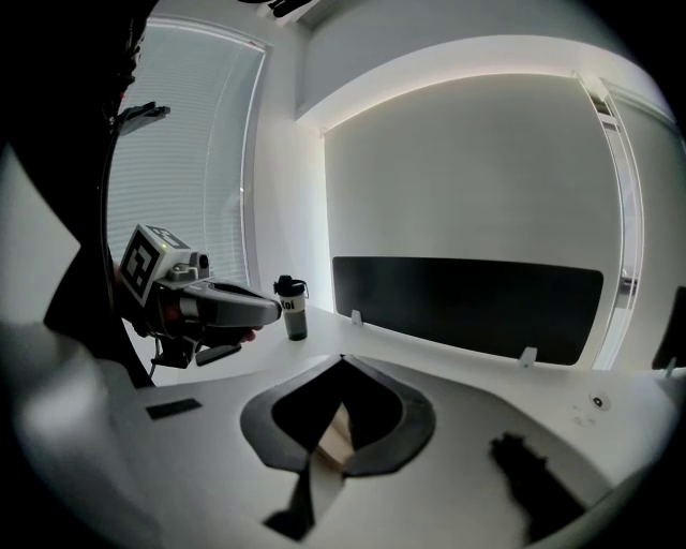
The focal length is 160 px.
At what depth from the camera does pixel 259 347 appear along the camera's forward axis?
46.4cm

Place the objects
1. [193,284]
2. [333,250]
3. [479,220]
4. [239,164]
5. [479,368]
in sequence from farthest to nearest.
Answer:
[333,250] → [239,164] → [479,220] → [479,368] → [193,284]

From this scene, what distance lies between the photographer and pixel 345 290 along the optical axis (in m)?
0.608

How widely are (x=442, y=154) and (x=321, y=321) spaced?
0.813 metres

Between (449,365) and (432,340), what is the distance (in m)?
0.089

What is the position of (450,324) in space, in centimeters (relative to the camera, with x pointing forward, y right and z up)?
(37.9, 28.7, -13.8)

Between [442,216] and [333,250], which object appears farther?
[333,250]

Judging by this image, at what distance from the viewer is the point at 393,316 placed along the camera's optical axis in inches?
19.41

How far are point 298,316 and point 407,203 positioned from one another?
0.588 meters

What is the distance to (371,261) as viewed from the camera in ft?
1.677

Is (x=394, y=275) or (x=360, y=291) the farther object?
(x=360, y=291)

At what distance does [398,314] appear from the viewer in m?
0.481

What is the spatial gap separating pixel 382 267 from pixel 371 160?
1.733ft

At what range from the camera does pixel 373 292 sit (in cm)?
52.7

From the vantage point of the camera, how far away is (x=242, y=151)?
1.815ft

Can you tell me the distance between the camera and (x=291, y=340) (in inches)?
20.17

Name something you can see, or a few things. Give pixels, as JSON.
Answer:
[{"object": "glasses", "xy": [534, 484]}]

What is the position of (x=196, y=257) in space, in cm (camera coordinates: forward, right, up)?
(15.4, -17.7, 1.8)
